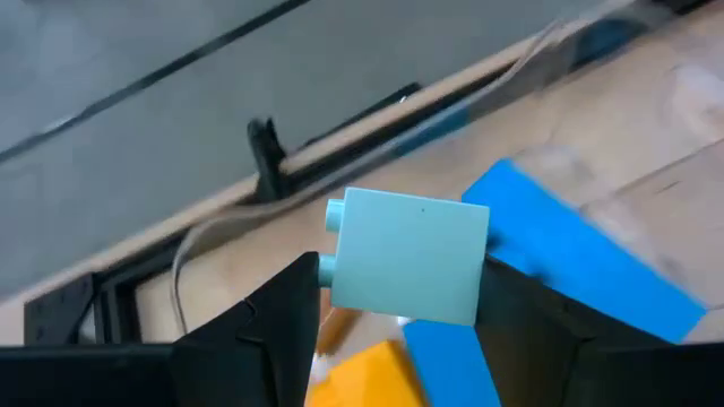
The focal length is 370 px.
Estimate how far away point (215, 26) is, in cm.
174.5
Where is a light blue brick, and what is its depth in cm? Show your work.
Pixel: (407, 253)
Opposite edges: (336, 246), (483, 267)
Apparent span = sqrt((483 - 336)^2 + (267 - 246)^2) = 148 px
Real span: about 3.8 cm
Depth = focal length * real span / apparent span = 370 * 3.8 / 148 = 9.5 cm
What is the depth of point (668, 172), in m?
0.238
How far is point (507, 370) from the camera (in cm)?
8.2
